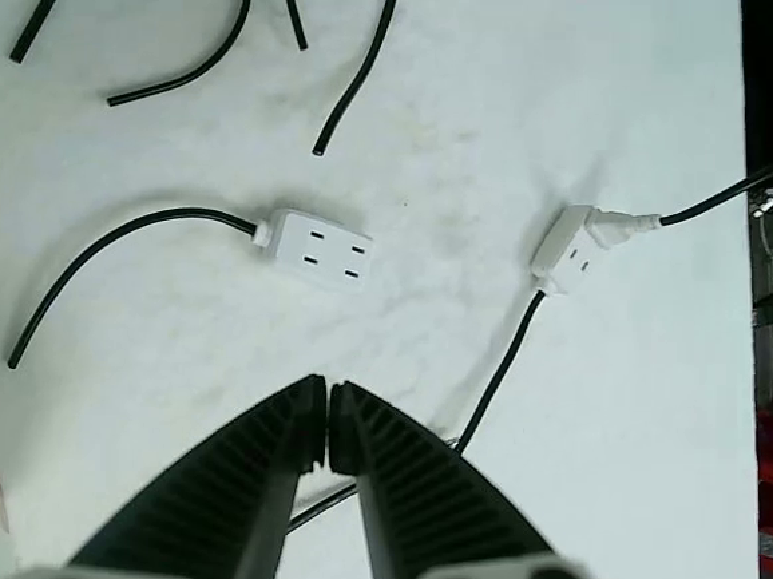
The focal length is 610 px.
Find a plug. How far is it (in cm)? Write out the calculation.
Position in the image: (314, 248)
Edges: (259, 226), (368, 270)
Apparent span = √((368 - 259)² + (270 - 226)²) = 118 px
Actual span ≈ 5.3 cm
Depth = focal length · actual span / apparent span = 610 · 5.3 / 118 = 27.4 cm
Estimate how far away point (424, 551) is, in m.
0.085
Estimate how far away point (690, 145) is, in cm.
37.8
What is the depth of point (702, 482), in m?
0.425
